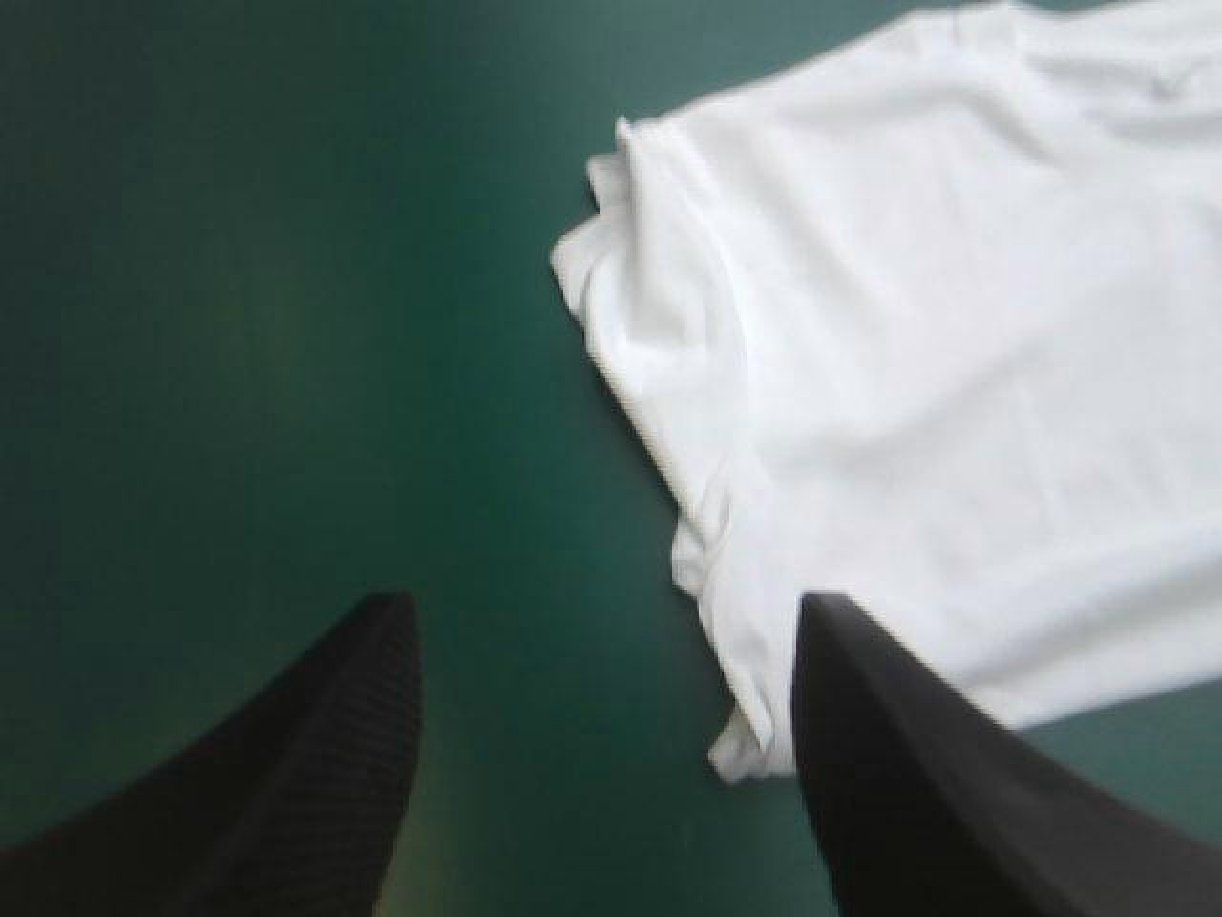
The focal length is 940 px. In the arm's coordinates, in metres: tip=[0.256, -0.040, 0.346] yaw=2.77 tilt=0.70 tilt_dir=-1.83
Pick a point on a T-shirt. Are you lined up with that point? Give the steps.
T-shirt: pixel (892, 287)
Where the gripper would land if lowered vertically: (675, 709)
Gap right in the image ≈ 0.106 m
Gap up in the image ≈ 0.179 m
Image right, in the arm's axes = (cos(yaw), sin(yaw)) = (cos(2.77), sin(2.77)) = (-0.932, 0.363)
Image up, in the arm's axes = (-sin(yaw), cos(yaw)) = (-0.363, -0.932)
Move = gap right · image right + gap up · image up = 0.106 · (-0.932, 0.363) + 0.179 · (-0.363, -0.932) = (-0.164, -0.128) m
New position = tip + move = (0.256, -0.040) + (-0.164, -0.128) = (0.092, -0.168) m
Length of the move = √((-0.164)² + (-0.128)²) = 0.208 m
Lined up (within 0.02 m)? 0.208 ≥ 0.02, so no
